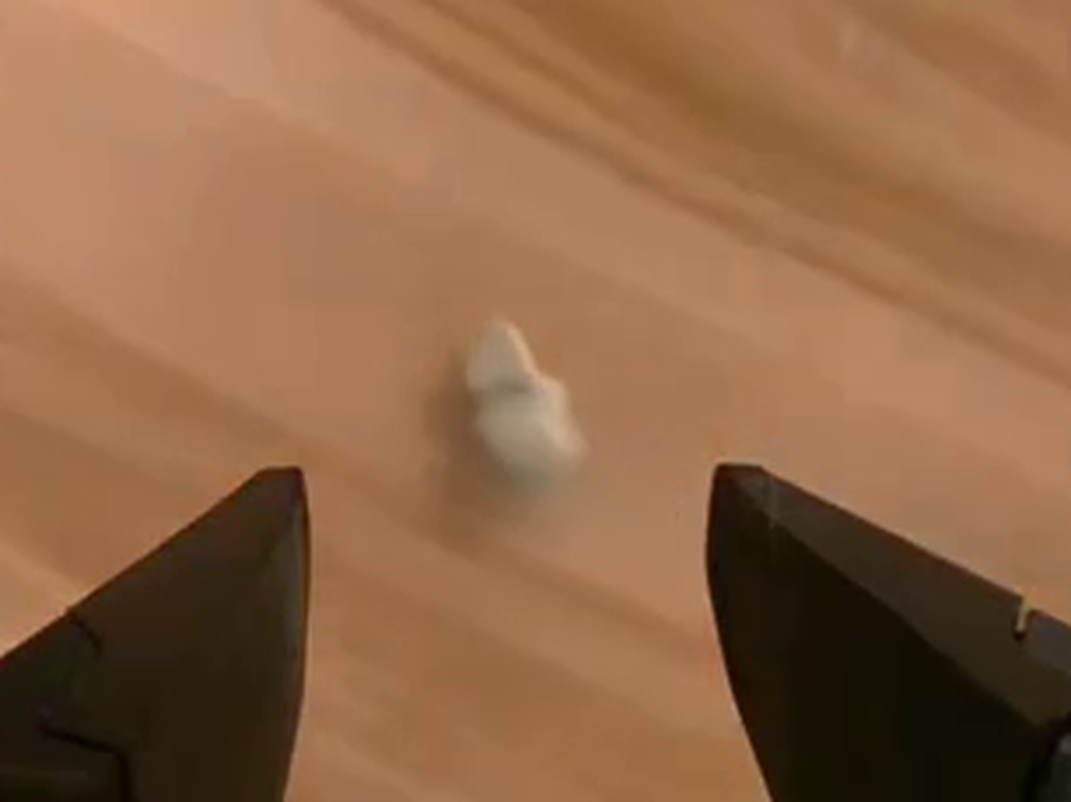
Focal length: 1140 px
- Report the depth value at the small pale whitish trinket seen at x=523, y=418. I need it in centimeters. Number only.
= 14.5
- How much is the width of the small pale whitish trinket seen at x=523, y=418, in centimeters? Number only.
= 1.2
